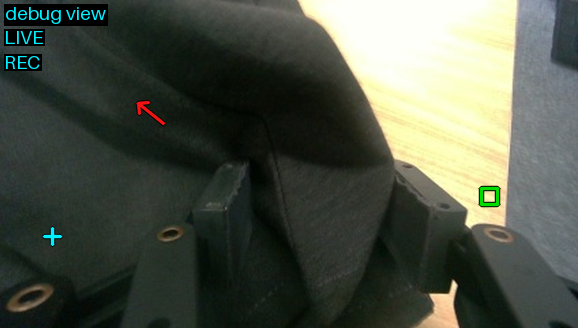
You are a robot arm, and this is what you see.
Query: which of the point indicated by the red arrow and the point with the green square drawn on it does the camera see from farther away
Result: the point with the green square drawn on it
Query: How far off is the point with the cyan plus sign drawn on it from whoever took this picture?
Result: approximately 9.0 cm
